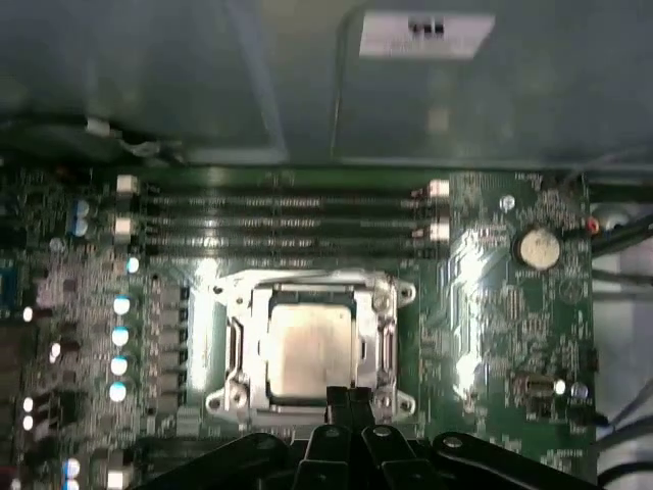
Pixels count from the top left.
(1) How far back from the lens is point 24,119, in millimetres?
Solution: 149 millimetres.
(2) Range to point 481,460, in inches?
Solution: 3.9 inches.
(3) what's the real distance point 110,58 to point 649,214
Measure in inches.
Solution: 10.3 inches.
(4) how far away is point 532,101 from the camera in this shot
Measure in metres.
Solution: 0.131 metres.
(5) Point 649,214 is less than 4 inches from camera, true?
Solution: No.
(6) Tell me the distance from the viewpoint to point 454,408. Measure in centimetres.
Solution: 20.0 centimetres.
